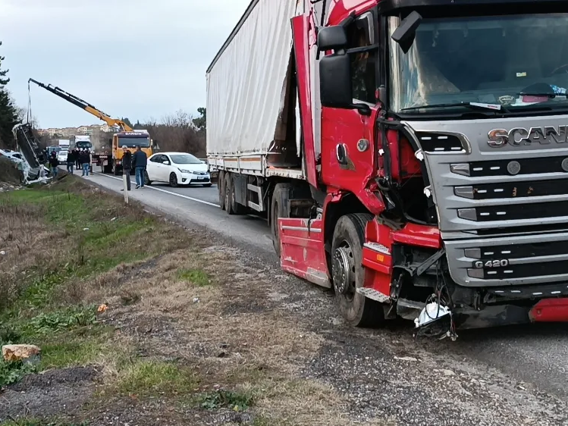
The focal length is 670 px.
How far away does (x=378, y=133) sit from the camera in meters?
5.43

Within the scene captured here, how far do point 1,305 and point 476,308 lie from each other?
824 cm

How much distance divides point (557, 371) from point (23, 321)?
6546mm

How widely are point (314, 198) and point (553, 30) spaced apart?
349 cm

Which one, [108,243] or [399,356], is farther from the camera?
[108,243]

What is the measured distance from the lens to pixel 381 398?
14.7ft

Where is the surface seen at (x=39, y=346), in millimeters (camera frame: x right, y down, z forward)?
(-2356, 1280, 6315)

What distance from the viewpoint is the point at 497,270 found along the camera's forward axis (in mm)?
5047

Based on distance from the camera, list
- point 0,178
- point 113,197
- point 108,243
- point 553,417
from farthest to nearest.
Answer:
point 0,178, point 113,197, point 108,243, point 553,417

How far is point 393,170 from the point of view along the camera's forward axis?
5235mm

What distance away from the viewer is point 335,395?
4.52m

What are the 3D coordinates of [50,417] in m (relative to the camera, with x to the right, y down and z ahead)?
(-1.49, 1.30, 4.19)

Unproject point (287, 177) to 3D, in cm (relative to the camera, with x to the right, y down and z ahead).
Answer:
(5, -50, 945)

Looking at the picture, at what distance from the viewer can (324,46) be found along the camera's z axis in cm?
581

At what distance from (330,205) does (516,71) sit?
7.72 ft

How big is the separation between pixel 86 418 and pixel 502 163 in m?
3.36

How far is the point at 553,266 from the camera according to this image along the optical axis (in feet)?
16.8

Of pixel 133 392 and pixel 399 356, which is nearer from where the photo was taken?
pixel 133 392

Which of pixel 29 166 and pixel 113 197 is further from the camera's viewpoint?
pixel 29 166

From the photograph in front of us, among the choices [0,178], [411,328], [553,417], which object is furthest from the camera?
[0,178]

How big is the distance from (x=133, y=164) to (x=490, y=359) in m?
26.0

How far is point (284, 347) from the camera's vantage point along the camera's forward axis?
5633mm

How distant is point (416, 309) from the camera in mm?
5395
